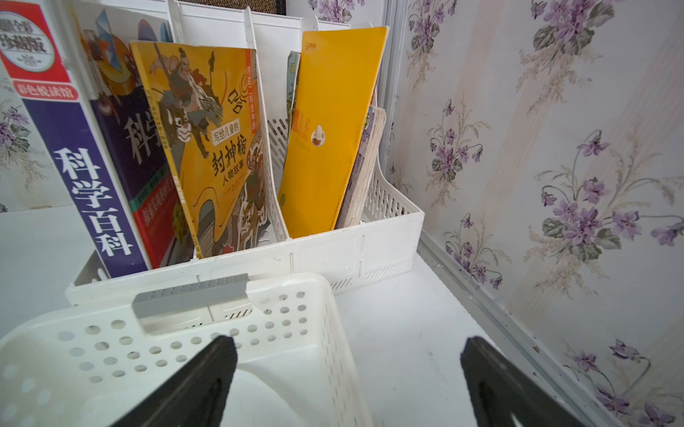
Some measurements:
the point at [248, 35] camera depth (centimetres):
31.5
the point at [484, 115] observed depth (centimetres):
36.9
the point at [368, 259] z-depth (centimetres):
28.5
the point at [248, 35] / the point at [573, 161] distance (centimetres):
42.6
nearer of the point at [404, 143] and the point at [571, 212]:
point at [571, 212]
